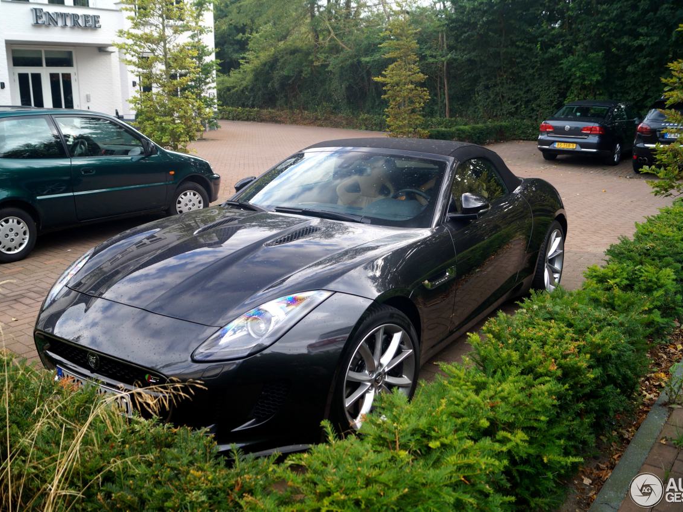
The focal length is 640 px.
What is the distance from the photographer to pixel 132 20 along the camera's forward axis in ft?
44.7

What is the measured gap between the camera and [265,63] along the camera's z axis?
127 ft

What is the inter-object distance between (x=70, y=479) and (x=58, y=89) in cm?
2944

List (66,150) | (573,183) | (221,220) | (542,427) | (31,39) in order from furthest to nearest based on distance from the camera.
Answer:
1. (31,39)
2. (573,183)
3. (66,150)
4. (221,220)
5. (542,427)

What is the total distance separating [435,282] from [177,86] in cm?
1040

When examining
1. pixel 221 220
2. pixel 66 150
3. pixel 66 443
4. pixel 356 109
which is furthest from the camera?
pixel 356 109

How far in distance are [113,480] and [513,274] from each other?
3974 mm

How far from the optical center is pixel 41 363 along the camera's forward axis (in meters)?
3.55

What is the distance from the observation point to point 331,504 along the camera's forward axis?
1.87 metres

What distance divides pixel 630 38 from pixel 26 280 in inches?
758

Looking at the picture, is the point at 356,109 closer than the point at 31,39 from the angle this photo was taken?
No

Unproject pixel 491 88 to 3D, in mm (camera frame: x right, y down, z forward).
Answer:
(6234, -6987, 26648)

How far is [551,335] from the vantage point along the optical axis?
3.42 m

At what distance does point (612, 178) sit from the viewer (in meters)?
15.2

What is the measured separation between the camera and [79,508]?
1917 millimetres

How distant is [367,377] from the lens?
3.36 m

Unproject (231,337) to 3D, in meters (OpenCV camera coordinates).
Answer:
(-0.52, 0.38, 3.00)

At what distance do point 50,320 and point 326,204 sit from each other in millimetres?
1987

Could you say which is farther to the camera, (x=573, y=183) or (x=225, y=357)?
(x=573, y=183)

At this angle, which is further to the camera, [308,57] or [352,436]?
[308,57]

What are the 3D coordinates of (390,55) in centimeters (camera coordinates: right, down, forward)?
(145, -594, 1896)

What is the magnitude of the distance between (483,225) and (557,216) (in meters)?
1.73

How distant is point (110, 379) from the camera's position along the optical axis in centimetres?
307
